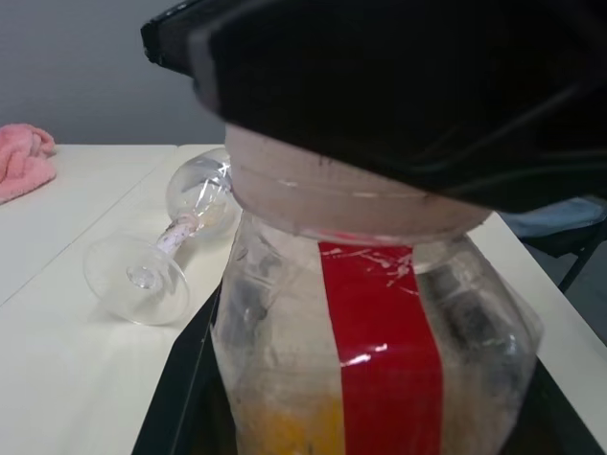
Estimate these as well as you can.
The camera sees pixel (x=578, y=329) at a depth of 26 cm.
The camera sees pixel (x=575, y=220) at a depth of 93 cm.
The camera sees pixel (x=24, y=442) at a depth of 18 cm.
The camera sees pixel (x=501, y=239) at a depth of 36 cm.
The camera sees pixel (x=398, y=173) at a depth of 6 cm.
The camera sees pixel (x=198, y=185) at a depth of 32 cm.
